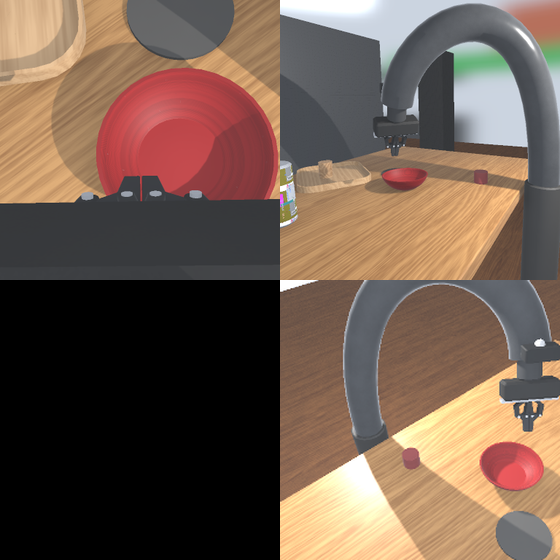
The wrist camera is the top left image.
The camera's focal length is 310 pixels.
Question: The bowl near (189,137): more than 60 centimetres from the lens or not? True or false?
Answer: False.

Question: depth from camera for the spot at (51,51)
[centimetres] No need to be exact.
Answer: The distance between the lens and the spot at (51,51) is 27 centimetres.

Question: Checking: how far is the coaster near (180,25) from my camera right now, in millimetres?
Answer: The depth of the coaster near (180,25) is 278 millimetres.

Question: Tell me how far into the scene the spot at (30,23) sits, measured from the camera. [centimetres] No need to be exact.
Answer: The range from the camera to the spot at (30,23) is 28 centimetres.

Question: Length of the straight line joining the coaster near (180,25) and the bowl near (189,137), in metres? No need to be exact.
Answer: The coaster near (180,25) and the bowl near (189,137) sit about 0.10 metres from each other.

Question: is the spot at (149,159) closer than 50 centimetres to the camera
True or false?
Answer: True.

